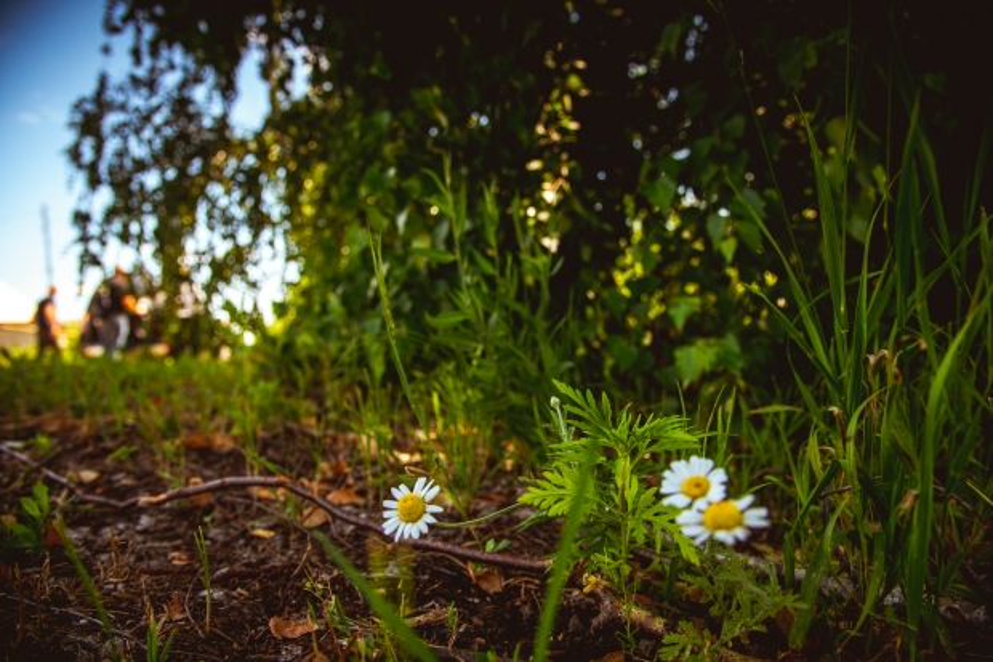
Prompt: So how far away from us is the white daisy flower @ (723, 521) in this picture?
a. 4.0 cm
b. 21.4 cm
c. 7.0 cm
d. 12.2 cm
Response: b

Prompt: How far are the green plant stem @ (479, 520) and the blade of grass @ (828, 244) from each other?
a. 12.1 cm
b. 18.6 cm
c. 28.7 cm
Response: b

Prompt: If you measured from the camera, would the blade of grass @ (828, 244) or the surface at (977, 93) be closer?
a. the blade of grass @ (828, 244)
b. the surface at (977, 93)
Response: a

Prompt: How far does the green plant stem @ (479, 520) lie from the point of view of this shot?
a. 3.2 cm
b. 13.4 cm
c. 27.2 cm
d. 6.6 cm
Response: c

